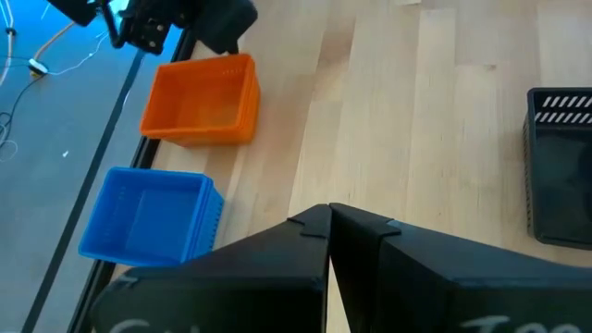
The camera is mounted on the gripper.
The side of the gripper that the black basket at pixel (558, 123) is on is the right.
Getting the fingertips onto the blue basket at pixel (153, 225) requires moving 21.2 cm left, 15.7 cm down and 26.3 cm forward.
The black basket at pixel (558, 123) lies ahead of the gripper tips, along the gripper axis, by 23.2 cm.
